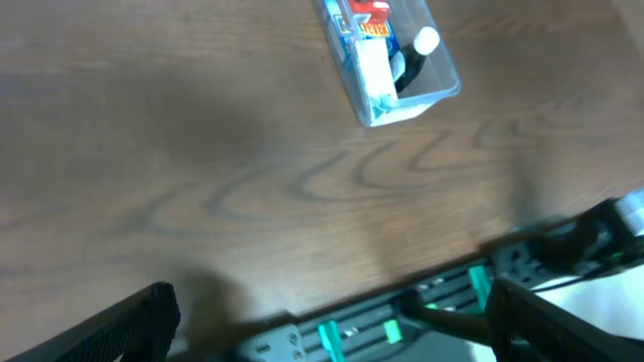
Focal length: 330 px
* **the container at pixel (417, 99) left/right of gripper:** right
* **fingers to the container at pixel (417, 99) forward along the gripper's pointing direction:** 37.0 cm
